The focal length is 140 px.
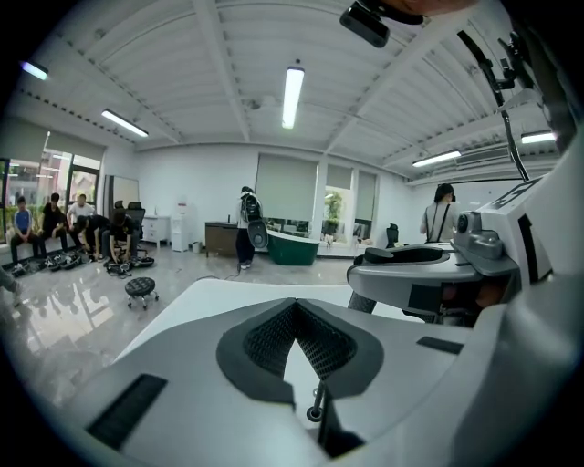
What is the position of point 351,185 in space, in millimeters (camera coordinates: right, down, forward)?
(1640, -1311, 3625)

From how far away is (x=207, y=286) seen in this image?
0.731 metres

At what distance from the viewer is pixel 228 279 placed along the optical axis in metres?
1.929

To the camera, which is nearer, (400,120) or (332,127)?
(400,120)

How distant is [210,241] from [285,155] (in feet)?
8.958

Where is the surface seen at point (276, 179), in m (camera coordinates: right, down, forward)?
(-0.454, -1.347, 3.376)

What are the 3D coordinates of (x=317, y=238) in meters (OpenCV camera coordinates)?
(0.629, 0.182, 3.678)

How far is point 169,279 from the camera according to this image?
5.048ft

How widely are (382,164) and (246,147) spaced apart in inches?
148.13

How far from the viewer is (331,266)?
300.8 centimetres

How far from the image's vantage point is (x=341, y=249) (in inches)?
143.94

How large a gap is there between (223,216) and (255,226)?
1.568 metres

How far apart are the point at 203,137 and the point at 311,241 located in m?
3.657

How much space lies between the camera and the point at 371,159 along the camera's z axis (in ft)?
10.844

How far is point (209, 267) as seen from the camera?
86.71 inches

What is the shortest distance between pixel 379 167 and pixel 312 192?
2.147 metres

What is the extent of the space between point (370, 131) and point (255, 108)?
2.242 meters

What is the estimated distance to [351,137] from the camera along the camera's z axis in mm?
2612

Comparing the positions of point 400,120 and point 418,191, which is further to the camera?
point 418,191

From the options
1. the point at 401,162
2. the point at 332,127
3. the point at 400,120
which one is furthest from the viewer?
the point at 401,162

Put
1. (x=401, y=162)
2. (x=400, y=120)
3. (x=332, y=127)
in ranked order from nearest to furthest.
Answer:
1. (x=400, y=120)
2. (x=332, y=127)
3. (x=401, y=162)

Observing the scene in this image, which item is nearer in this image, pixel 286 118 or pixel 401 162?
pixel 286 118

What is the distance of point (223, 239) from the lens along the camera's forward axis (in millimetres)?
2695
